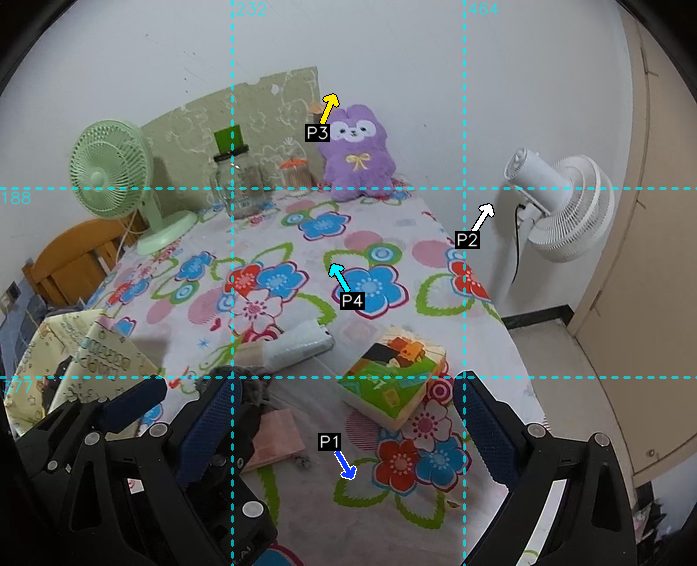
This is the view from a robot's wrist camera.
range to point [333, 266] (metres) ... 0.329
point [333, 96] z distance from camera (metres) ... 0.460
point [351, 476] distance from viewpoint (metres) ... 0.155
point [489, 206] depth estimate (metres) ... 0.654
